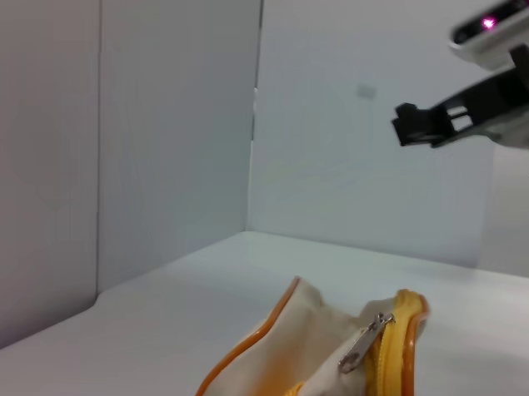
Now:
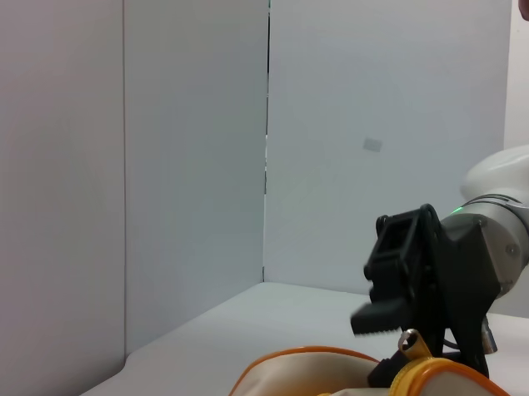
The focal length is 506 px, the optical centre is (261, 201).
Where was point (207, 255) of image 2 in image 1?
[187, 199]
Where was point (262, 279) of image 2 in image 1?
[244, 229]
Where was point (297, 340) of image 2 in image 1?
[275, 287]
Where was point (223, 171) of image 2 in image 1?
[207, 112]
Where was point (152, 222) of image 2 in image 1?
[127, 158]
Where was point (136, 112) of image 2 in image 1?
[111, 36]
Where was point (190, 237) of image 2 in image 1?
[169, 178]
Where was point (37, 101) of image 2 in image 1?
out of view
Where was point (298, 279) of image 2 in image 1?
[281, 229]
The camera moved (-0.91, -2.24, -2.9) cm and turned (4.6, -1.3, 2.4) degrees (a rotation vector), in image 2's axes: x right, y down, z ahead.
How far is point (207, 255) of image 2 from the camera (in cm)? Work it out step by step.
Match in image 1: (187, 199)
Lens distortion: small
With the camera's turn undone = (187, 199) rotated by (-4.6, 1.3, -2.4) degrees = (199, 242)
Shift in y = 242 - 255 = -13 px
Pixels from centre = 242 - 201 = 41 px
Depth = (focal length * move down - pixels from centre * move ahead) / shift = (506 * (-2.24) - 41 * (-2.9)) / (-13) = (-1133.44 - (-118.9)) / (-13) = -1014.54 / (-13) = 78.0 cm
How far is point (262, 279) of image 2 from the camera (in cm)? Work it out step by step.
Match in image 1: (244, 229)
Lens distortion: small
With the camera's turn undone = (244, 229) rotated by (-4.6, 1.3, -2.4) degrees = (257, 270)
Shift in y = 270 - 279 = -9 px, too small to triangulate
Depth ≈ 99.0 cm
